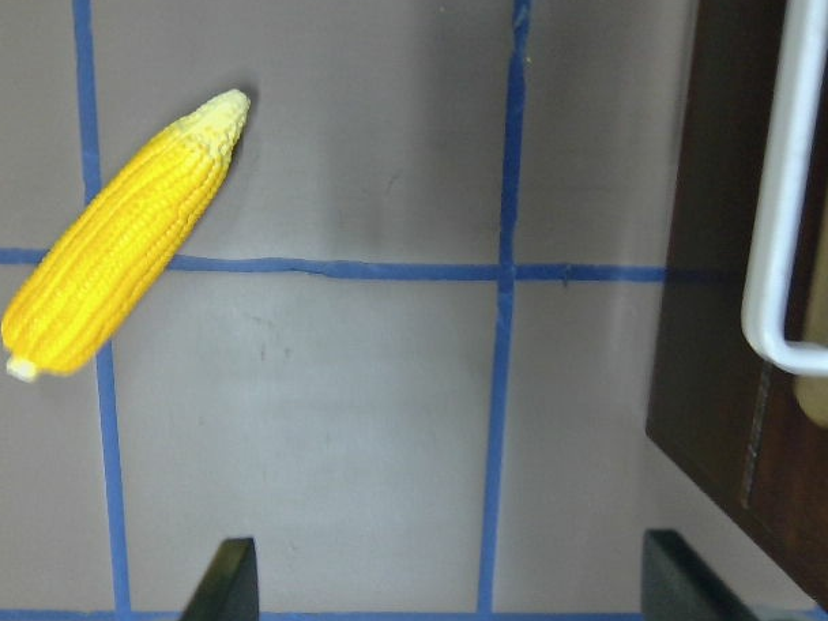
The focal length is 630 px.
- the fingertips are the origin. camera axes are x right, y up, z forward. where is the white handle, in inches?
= [5.5, 6.2, 2.9]
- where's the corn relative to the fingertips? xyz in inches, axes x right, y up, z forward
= [-6.5, 3.2, 6.4]
